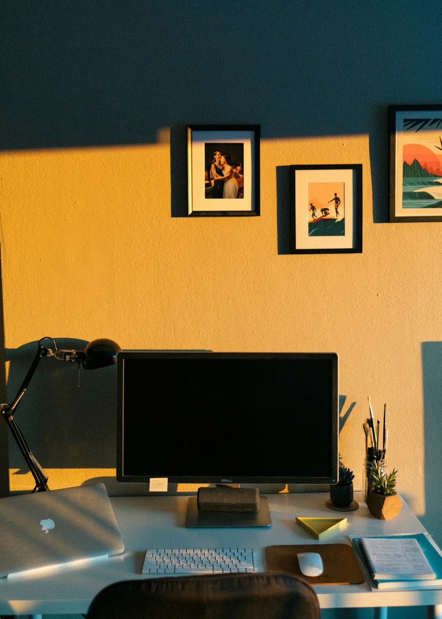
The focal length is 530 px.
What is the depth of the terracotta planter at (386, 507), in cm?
164.0
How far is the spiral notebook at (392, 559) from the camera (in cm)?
137.0
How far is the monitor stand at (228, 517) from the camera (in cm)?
162.1
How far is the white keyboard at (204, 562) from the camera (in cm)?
137.8
